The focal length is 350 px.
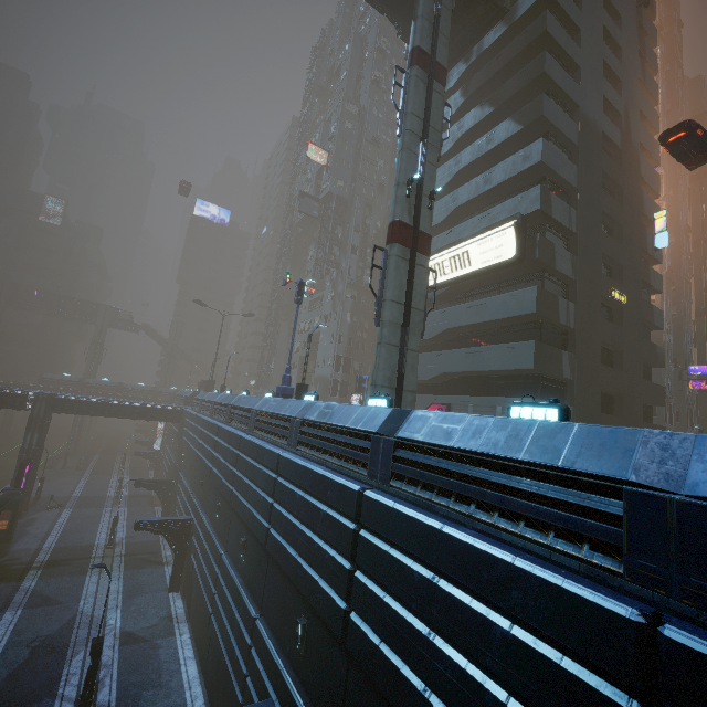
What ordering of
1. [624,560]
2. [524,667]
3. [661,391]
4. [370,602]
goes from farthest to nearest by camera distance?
[661,391] → [370,602] → [524,667] → [624,560]

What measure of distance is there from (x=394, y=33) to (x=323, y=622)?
73.3m

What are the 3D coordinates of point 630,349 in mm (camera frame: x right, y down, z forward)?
(18947, -265, 24203)

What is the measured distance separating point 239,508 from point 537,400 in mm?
15840

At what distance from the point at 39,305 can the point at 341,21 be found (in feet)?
258

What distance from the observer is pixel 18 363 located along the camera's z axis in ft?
257

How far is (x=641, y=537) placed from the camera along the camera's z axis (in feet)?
14.9

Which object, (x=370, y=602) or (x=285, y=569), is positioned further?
(x=285, y=569)

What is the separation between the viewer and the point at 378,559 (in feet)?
26.3

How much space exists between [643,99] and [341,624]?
42.0m

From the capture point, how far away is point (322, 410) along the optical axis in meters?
13.5

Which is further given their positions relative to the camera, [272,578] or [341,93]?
[341,93]

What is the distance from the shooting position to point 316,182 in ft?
172

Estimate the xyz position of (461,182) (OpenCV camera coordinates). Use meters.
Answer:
(8.19, -12.98, 26.88)

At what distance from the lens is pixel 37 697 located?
1541 cm

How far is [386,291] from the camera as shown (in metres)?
14.8

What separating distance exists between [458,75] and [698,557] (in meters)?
34.5

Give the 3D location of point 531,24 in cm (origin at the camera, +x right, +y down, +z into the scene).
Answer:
(1142, -2103, 2262)

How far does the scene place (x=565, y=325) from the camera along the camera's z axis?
2011 centimetres

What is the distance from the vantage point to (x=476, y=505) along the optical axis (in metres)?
6.76

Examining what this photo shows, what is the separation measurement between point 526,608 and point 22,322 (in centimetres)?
10402

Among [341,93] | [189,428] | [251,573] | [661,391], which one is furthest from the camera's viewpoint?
[341,93]

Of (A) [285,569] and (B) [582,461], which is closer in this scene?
(B) [582,461]
